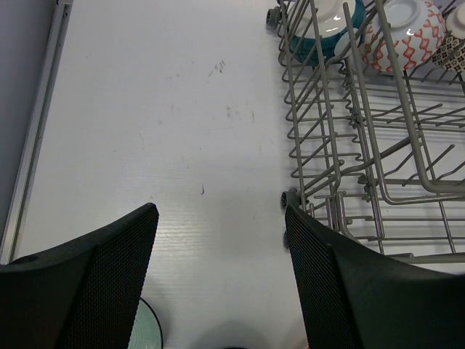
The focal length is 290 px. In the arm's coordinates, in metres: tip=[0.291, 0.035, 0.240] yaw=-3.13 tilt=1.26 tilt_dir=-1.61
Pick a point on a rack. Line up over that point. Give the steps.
Rack: pixel (376, 152)
Where the gripper would land: (200, 256)
Gap right in the image ≈ 0.125 m
Gap up in the image ≈ 0.062 m
Image right, in the arm's axes = (cos(yaw), sin(yaw)) = (cos(-3.13), sin(-3.13)) = (-1.000, -0.012)
Image up, in the arm's axes = (-sin(yaw), cos(yaw)) = (0.012, -1.000)
Move = gap right × image right + gap up × image up = 0.125 × (-1.000, -0.012) + 0.062 × (0.012, -1.000) = (-0.124, -0.064) m
Target = tip + move = (0.291, 0.035) + (-0.124, -0.064) = (0.167, -0.029) m
Distance to move = √((-0.124)² + (-0.064)²) = 0.140 m
Already lined up (within 0.02 m)? 0.140 ≥ 0.02, so no
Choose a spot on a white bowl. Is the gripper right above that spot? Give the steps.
White bowl: pixel (415, 19)
Where the gripper would land: (200, 256)
Gap right in the image ≈ 0.275 m
Gap up in the image ≈ 0.310 m
Image right, in the arm's axes = (cos(yaw), sin(yaw)) = (cos(-3.13), sin(-3.13)) = (-1.000, -0.012)
Image up, in the arm's axes = (-sin(yaw), cos(yaw)) = (0.012, -1.000)
Move = gap right × image right + gap up × image up = 0.275 × (-1.000, -0.012) + 0.310 × (0.012, -1.000) = (-0.271, -0.313) m
Target = tip + move = (0.291, 0.035) + (-0.271, -0.313) = (0.020, -0.278) m
Distance to move = √((-0.271)² + (-0.313)²) = 0.414 m
Lined up (within 0.02 m)? 0.414 ≥ 0.02, so no
